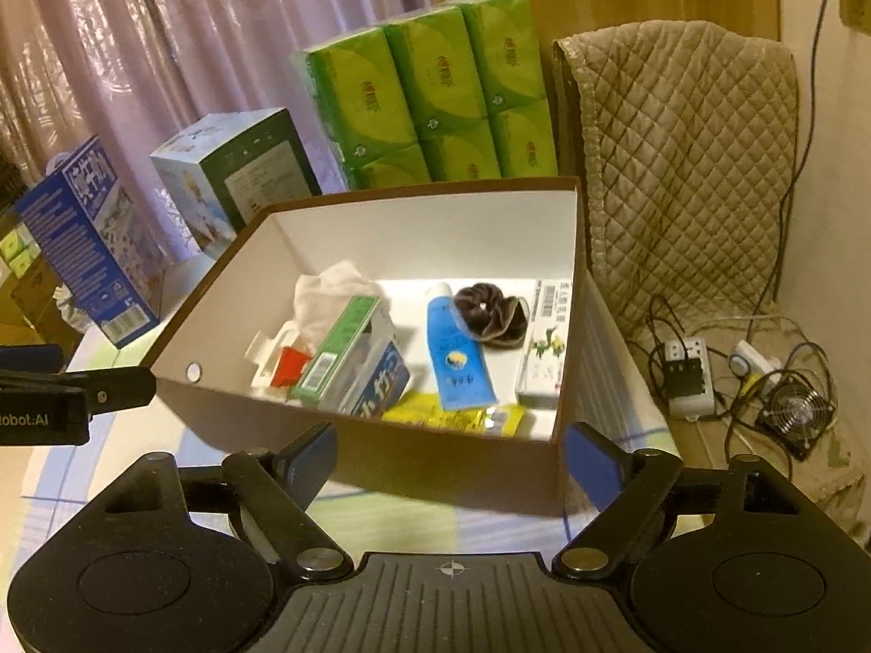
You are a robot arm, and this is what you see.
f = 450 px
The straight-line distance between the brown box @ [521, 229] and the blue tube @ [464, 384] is fifteen centimetres.
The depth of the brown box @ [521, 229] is forty-one centimetres.
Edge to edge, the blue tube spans four centimetres.
